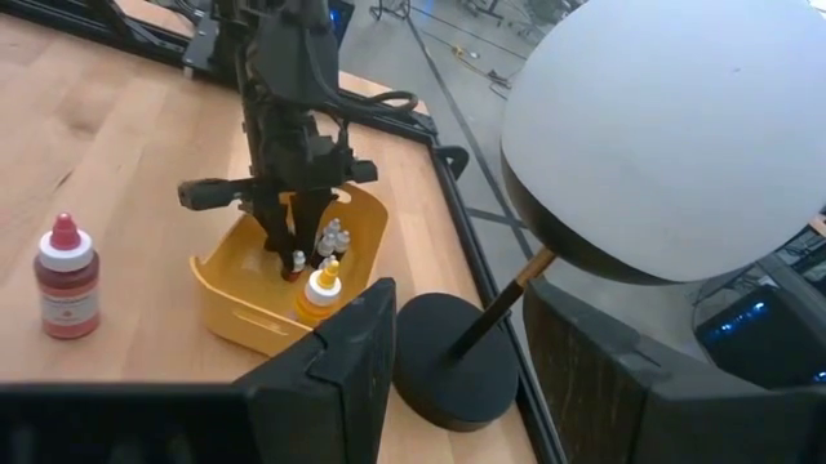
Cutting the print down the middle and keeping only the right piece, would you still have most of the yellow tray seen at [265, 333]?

no

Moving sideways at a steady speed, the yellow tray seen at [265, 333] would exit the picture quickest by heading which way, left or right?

left

